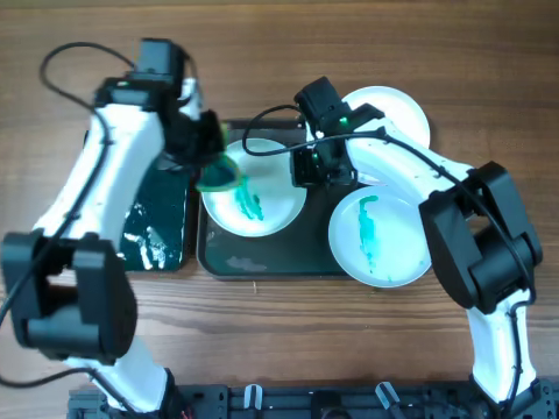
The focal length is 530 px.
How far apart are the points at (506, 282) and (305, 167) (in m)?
0.397
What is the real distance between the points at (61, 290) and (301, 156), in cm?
45.2
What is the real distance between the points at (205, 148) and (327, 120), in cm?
17.7
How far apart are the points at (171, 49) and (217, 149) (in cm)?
14.9
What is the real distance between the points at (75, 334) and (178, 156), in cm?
33.3
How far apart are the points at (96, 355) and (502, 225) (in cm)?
41.2
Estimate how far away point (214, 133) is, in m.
0.751
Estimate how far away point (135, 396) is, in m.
0.618
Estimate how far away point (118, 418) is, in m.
0.694
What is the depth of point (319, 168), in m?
0.821
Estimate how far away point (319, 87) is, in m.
0.749
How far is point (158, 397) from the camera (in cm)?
66.9
